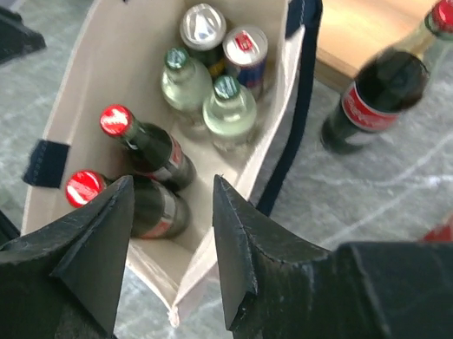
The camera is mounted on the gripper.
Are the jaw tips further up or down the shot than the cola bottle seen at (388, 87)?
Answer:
down
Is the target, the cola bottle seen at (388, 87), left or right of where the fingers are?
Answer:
right
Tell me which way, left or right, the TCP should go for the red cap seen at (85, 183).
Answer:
left
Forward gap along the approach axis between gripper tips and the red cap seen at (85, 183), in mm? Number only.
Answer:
42
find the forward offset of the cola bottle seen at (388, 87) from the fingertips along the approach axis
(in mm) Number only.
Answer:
148
